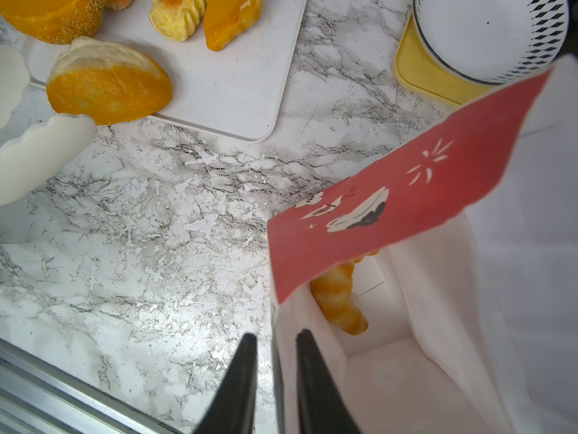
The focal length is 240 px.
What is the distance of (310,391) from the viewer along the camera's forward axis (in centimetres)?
6.8

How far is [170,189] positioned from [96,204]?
104 mm

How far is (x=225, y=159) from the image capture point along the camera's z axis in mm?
343

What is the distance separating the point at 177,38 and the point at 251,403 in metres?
0.409

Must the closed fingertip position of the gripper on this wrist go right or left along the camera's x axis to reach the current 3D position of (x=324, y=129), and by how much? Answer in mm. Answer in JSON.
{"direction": "right", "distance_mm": 56}

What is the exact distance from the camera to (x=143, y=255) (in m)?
0.322

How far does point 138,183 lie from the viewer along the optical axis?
1.086ft

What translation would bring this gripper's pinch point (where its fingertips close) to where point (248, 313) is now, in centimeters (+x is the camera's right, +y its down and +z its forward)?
(-5.0, 7.1, 22.9)

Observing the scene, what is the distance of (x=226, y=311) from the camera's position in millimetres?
324

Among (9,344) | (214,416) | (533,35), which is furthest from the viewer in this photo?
(533,35)

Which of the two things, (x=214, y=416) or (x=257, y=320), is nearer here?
(x=214, y=416)

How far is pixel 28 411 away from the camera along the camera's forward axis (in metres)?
0.292

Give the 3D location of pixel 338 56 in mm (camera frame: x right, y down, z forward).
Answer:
(75, -230, 372)

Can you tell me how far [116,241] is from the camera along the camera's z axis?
1.054ft

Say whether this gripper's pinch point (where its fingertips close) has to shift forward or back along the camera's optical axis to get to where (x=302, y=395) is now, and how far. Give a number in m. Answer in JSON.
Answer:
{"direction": "back", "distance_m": 0.026}

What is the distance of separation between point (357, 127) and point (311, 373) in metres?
0.347

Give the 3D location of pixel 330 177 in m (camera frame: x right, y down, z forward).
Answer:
(0.058, -0.054, 0.353)

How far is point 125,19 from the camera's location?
0.348m

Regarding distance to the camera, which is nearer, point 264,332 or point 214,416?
point 214,416

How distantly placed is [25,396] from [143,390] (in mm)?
149

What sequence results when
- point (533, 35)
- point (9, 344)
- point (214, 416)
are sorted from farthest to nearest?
1. point (533, 35)
2. point (9, 344)
3. point (214, 416)

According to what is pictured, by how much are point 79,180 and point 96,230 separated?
7.3cm

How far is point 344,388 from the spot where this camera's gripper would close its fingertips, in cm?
24.2

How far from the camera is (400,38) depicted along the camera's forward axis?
381mm

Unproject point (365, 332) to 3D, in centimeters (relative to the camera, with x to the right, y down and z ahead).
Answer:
(9.7, 13.8, 32.2)

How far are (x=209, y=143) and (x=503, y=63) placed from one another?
441 millimetres

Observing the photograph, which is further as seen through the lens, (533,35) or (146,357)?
(533,35)
